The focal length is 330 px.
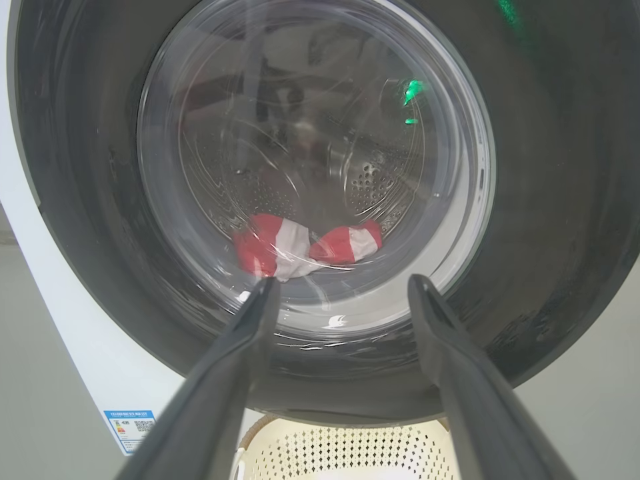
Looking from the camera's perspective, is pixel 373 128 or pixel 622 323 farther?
pixel 622 323

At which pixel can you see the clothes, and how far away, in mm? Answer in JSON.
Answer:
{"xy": [291, 247], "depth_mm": 472}

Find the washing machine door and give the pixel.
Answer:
(583, 199)

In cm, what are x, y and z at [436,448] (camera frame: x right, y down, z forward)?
(16.7, 30.1, 43.9)

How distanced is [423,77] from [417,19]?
4.9 cm

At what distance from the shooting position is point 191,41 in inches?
11.55

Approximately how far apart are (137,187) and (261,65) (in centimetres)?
17.3

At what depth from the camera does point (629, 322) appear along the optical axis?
84.4 centimetres

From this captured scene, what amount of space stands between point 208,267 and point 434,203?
272mm

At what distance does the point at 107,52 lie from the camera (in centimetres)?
26.7

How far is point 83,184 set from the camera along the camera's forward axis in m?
0.305

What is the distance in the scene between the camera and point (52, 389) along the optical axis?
66.9 centimetres

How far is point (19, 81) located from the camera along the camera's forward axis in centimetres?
24.8

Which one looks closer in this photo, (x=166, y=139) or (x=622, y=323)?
(x=166, y=139)

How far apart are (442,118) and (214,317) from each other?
326 millimetres

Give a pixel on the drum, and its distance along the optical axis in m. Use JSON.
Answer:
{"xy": [374, 187], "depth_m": 0.408}

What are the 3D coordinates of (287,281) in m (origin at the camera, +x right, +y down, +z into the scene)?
(-0.042, 0.055, 0.422)

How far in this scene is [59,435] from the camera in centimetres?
57.3

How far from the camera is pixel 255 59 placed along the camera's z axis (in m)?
0.323

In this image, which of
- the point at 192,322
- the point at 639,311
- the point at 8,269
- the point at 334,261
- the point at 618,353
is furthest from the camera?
the point at 8,269
